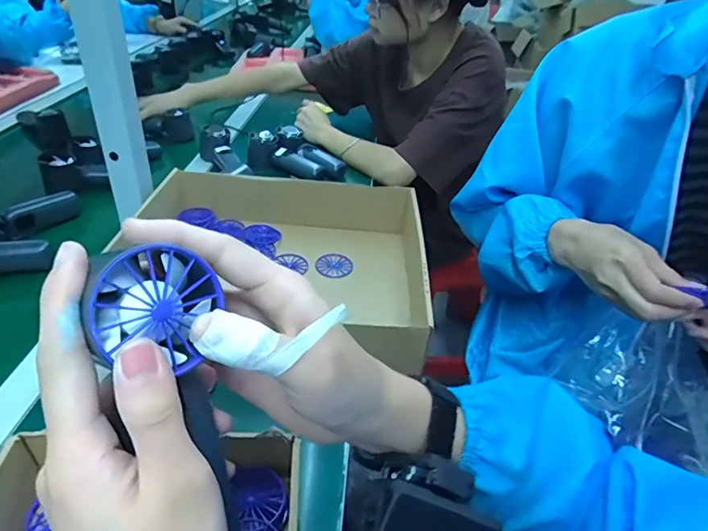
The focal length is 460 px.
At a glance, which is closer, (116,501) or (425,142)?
(116,501)

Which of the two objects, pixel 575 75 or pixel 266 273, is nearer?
pixel 266 273

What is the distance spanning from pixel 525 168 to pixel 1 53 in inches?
44.96

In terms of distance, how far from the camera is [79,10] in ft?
1.540

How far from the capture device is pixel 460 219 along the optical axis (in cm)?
74.6

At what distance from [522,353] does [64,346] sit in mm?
655

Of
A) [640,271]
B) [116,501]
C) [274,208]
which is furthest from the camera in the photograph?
[274,208]

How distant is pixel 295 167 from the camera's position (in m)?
0.829

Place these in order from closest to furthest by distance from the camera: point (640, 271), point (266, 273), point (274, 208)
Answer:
point (266, 273), point (640, 271), point (274, 208)

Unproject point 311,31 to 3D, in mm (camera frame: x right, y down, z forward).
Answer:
(-136, -731, 1445)

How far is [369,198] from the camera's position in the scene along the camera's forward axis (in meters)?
0.671

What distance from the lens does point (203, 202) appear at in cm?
68.7

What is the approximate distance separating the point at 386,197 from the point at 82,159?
0.500m

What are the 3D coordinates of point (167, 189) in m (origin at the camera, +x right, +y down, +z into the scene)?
(-0.275, -0.111, 0.671)

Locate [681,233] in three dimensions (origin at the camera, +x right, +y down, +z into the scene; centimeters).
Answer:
(39.8, -3.9, 58.1)

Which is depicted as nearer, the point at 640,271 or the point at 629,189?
the point at 640,271

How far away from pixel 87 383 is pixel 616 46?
617 millimetres

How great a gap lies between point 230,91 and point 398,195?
52.6 cm

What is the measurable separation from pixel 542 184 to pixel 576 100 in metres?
0.112

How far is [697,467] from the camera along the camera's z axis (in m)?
0.653

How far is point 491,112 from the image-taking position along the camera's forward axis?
2.800 ft

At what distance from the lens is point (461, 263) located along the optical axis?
47.02 inches

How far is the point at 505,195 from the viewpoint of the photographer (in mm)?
643
